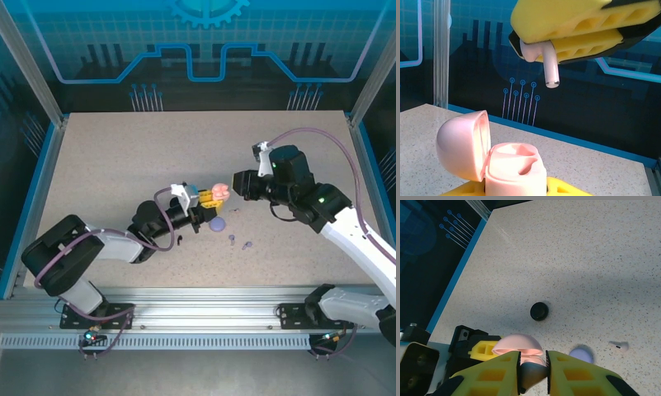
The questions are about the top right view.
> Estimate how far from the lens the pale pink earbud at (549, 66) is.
4.0 inches.
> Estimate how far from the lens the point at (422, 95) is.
29.2 inches.
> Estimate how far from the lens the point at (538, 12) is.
3.8 inches.
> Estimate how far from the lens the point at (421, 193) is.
14.0 inches.
